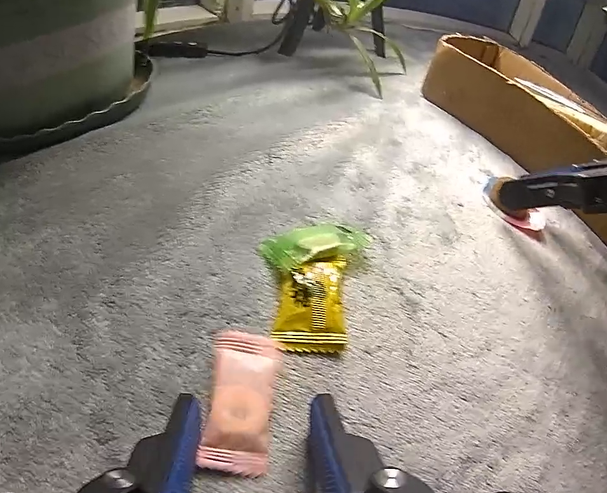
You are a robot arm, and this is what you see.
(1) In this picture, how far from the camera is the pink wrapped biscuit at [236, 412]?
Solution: 115 millimeters
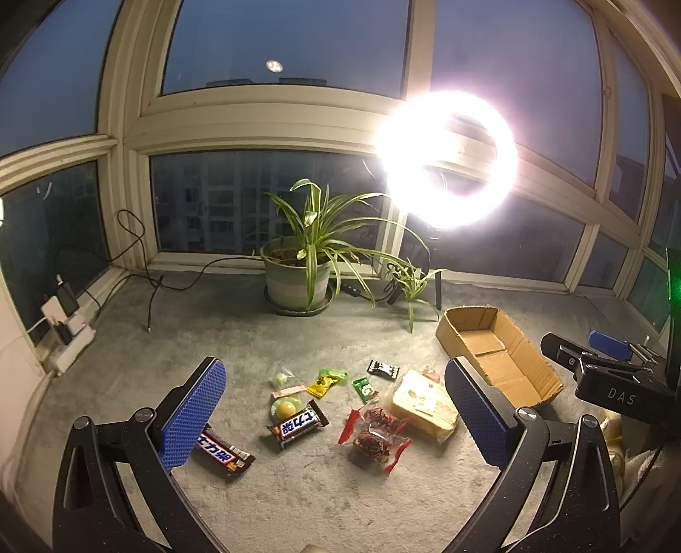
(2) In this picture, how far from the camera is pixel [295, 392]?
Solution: 362 millimeters
